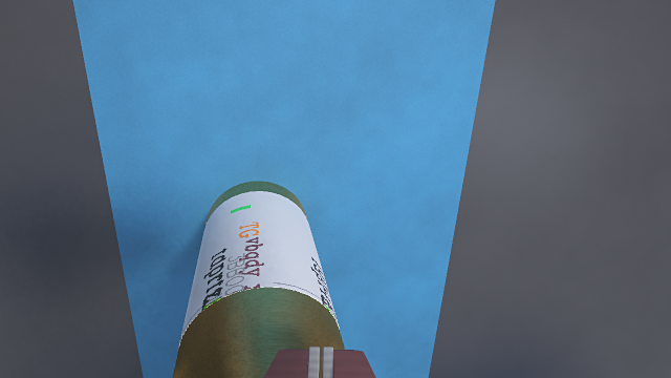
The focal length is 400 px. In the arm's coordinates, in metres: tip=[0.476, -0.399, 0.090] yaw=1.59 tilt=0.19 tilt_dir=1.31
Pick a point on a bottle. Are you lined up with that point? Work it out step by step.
Bottle: pixel (255, 288)
Where the gripper would land: (278, 160)
Offset right in the picture ≈ -0.014 m
Offset up in the picture ≈ -0.012 m
Picture right, in the arm's axes = (cos(yaw), sin(yaw)) = (cos(1.59), sin(1.59)) = (-0.019, 1.000)
Picture up, in the arm's axes = (-sin(yaw), cos(yaw)) = (-1.000, -0.019)
Move = offset right × picture right + offset up × picture up = -0.014 × (-0.019, 1.000) + (-0.012) × (-1.000, -0.019) = (0.012, -0.014) m
Target = tip + move = (0.476, -0.399) + (0.012, -0.014) = (0.488, -0.413) m
Distance to move = √(0.012² + (-0.014)²) = 0.018 m
Lined up (within 0.02 m)? 0.018 < 0.02, so yes
